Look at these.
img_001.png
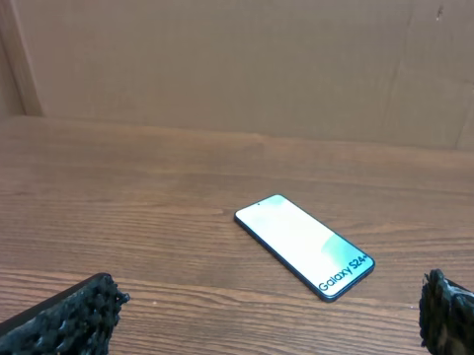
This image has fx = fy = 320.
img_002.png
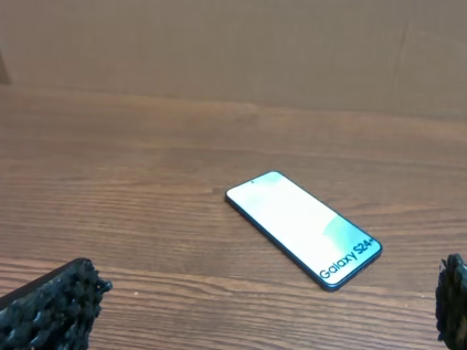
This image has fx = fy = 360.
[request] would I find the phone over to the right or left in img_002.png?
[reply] right
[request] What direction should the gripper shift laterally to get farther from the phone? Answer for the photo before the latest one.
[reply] left
